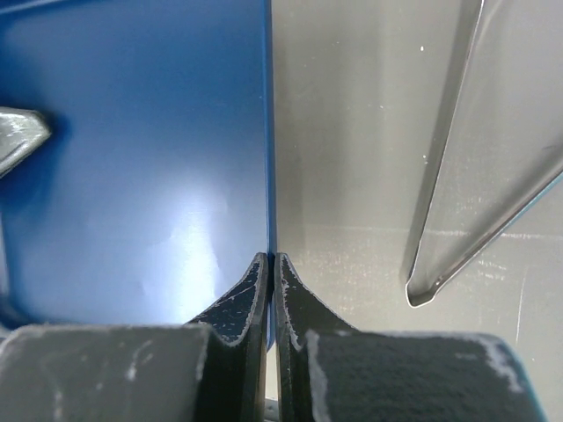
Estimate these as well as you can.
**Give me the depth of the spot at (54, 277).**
209 mm.

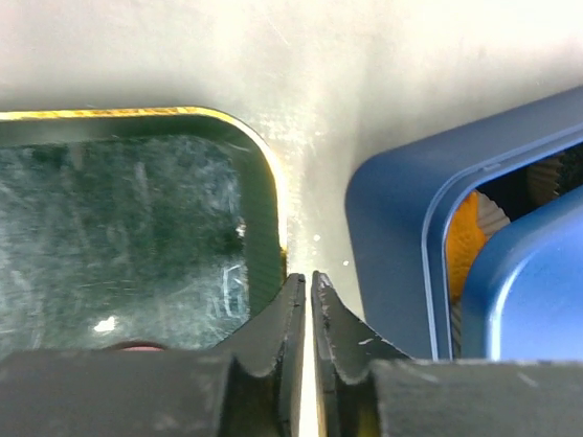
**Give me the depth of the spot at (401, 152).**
176 mm.

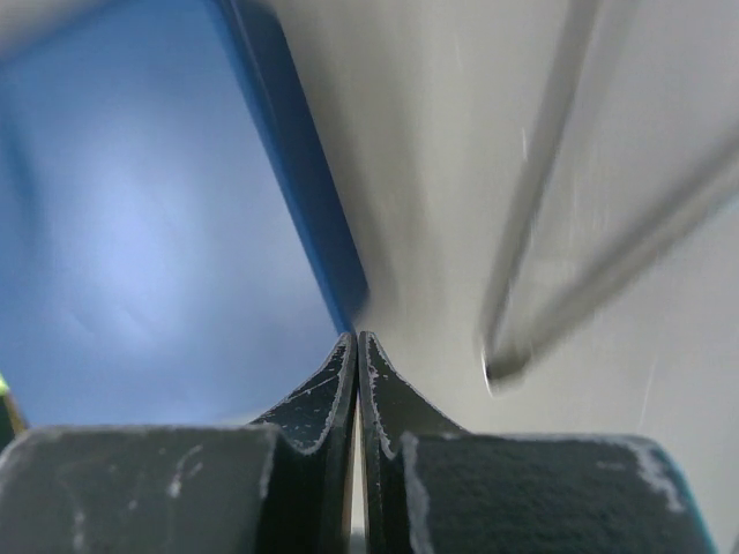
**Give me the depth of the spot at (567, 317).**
229 mm.

